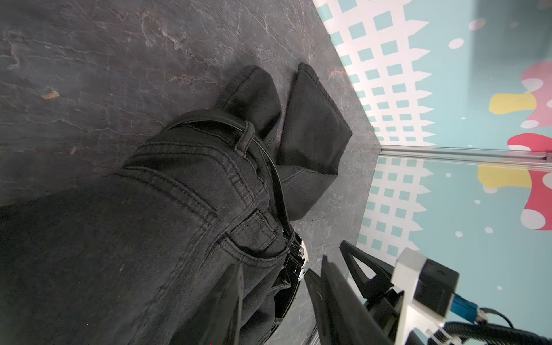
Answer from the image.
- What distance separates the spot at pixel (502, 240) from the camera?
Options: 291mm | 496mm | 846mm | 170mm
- 496mm
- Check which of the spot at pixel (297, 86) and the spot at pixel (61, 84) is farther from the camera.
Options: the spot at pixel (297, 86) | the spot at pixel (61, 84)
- the spot at pixel (297, 86)
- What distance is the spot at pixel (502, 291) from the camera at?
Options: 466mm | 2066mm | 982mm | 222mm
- 466mm
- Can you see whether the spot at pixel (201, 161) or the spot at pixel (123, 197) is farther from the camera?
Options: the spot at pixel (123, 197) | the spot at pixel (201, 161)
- the spot at pixel (201, 161)
